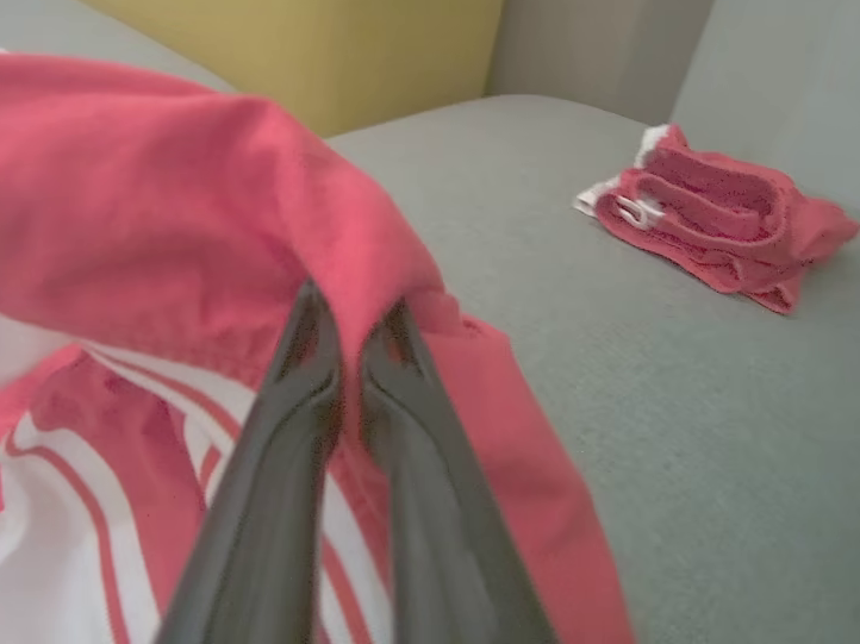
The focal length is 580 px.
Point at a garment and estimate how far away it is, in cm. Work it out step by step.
Location: (699, 207)
Edge pixels: (687, 270), (745, 162)
Size in pixels = sqrt((745 - 687)^2 + (270 - 162)^2) = 123 px
Actual size ≈ 8.0 cm
Depth = focal length * actual size / size in pixels = 580 * 8.0 / 123 = 37.7 cm
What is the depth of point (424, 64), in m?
0.714
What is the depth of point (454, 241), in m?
0.389
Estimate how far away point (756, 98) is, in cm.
79.2
